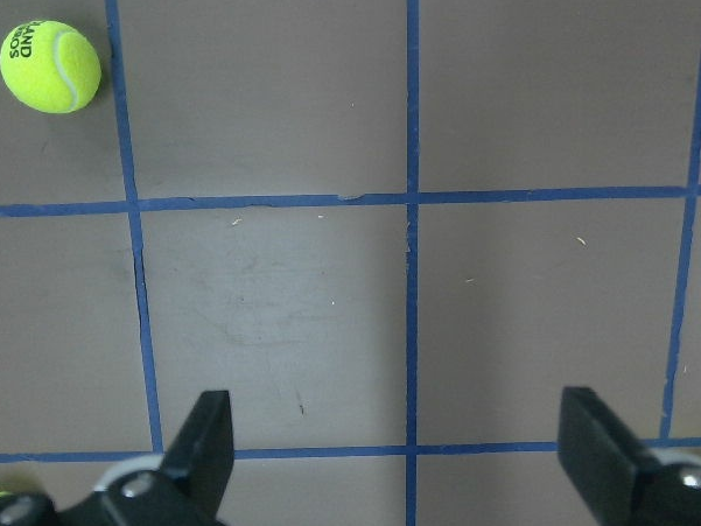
- pixel <476, 194> depth: 46.6 cm
- measured depth of pixel <39, 231>: 47.3 cm
- pixel <371, 8> range from camera: 43.7 cm
